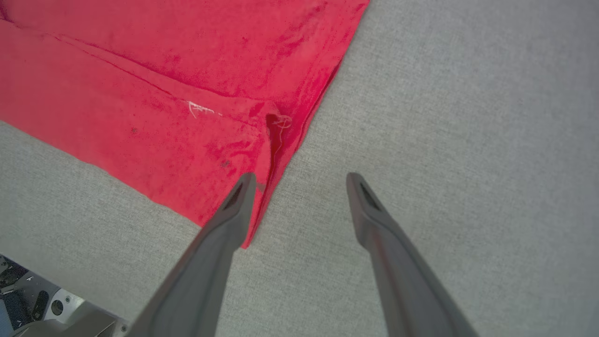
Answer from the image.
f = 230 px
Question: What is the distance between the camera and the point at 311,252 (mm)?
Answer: 179 mm

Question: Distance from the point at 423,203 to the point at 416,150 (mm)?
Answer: 43 mm

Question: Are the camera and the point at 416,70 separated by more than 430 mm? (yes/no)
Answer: No

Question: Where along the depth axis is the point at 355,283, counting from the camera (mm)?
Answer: 180 mm

